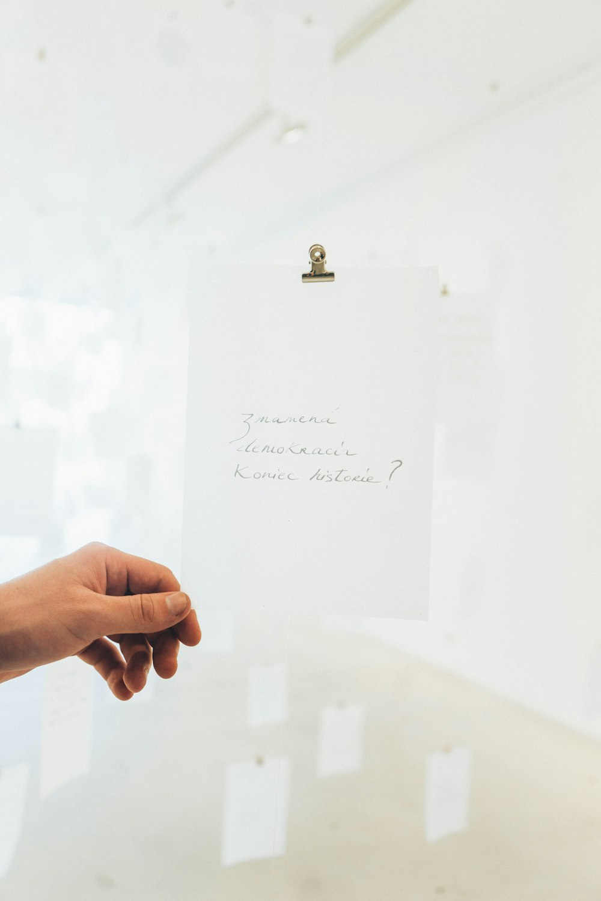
<question>Please work out how wide the small white card at pixel (312, 442) is.
[A] 0.146 m
[B] 0.565 m
[C] 0.075 m
[D] 0.288 m</question>
<answer>[A]</answer>
